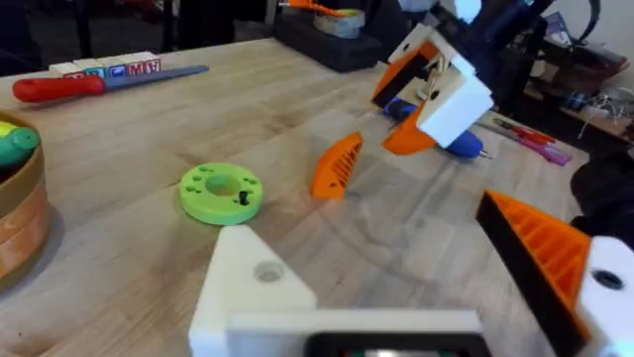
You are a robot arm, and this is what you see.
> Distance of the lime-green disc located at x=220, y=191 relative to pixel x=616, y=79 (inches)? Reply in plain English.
As the crow flies, pixel x=616, y=79 to the lime-green disc located at x=220, y=191 is 105.9 in.
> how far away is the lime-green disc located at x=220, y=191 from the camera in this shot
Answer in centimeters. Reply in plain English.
The camera sees the lime-green disc located at x=220, y=191 at a depth of 40.8 cm.
